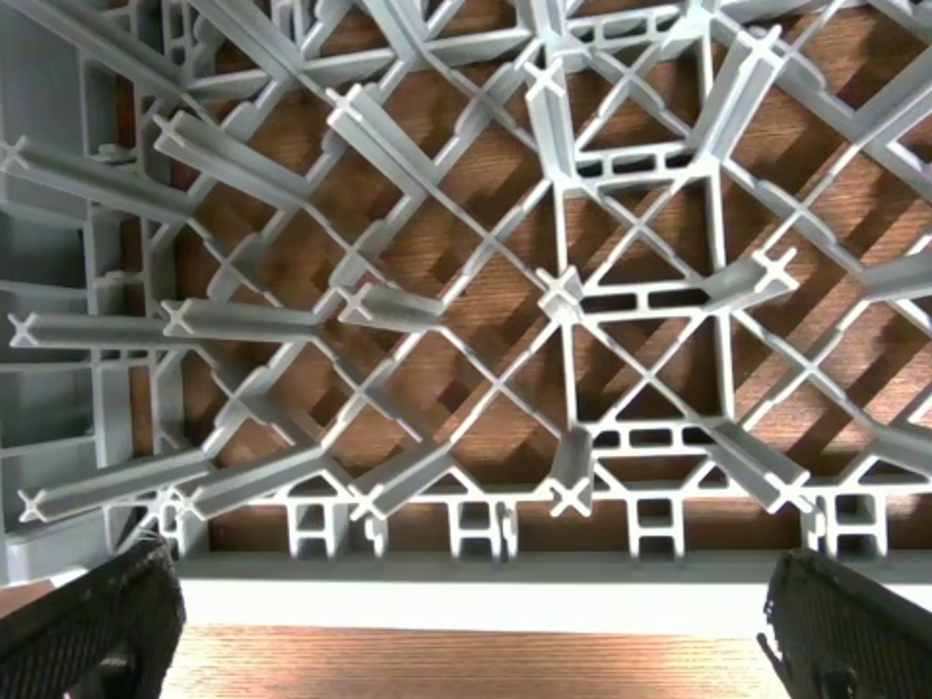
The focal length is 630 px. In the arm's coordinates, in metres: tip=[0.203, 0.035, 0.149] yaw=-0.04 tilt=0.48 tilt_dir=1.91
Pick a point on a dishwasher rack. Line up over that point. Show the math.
Dishwasher rack: pixel (562, 292)
Going straight down, the gripper lands at: (552, 443)
Error right in the image ≈ 0.008 m
Error up in the image ≈ 0.050 m
Image right, in the arm's axes = (cos(yaw), sin(yaw)) = (cos(-0.04), sin(-0.04)) = (0.999, -0.040)
Image up, in the arm's axes = (-sin(yaw), cos(yaw)) = (0.040, 0.999)
Move = error right × image right + error up × image up = 0.008 × (0.999, -0.040) + 0.050 × (0.040, 0.999) = (0.010, 0.050) m
Target = tip + move = (0.203, 0.035) + (0.010, 0.050) = (0.213, 0.085) m
Distance to move = √(0.010² + 0.050²) = 0.051 m
Already lined up (within 0.02 m)? 0.051 ≥ 0.02, so no
